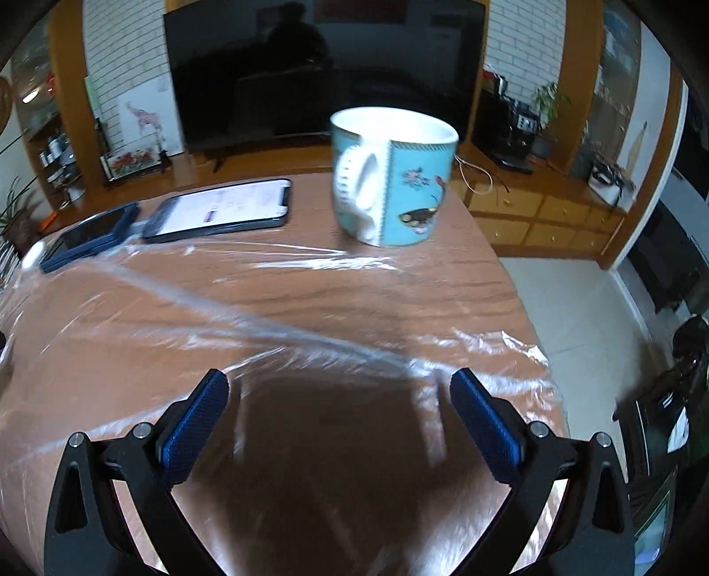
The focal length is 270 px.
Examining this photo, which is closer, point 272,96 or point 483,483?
point 483,483

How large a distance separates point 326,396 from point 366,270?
0.087m

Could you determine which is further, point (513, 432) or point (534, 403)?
point (534, 403)

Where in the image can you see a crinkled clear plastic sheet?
(284, 337)

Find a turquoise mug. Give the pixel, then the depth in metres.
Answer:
(395,175), 0.145 metres

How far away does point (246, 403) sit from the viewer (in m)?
0.124

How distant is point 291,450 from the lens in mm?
111

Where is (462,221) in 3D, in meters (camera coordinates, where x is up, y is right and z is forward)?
(0.068, 0.107, 0.217)

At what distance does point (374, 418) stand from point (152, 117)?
174.6cm

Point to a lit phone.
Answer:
(222, 215)

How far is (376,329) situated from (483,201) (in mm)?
1202

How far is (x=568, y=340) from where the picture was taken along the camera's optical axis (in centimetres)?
99.2

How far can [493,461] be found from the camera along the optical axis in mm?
65

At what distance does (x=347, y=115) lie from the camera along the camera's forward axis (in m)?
0.164

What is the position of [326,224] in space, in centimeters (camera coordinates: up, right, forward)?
(5.8, -1.1, 20.9)

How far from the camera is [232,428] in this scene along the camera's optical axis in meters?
0.116

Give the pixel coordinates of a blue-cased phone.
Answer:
(89,237)

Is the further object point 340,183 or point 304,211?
point 304,211

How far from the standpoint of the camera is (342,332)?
0.150m

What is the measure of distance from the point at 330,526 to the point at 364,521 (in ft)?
0.049

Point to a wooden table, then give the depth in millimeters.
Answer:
(310, 306), 161 millimeters

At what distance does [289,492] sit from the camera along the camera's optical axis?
0.098 m
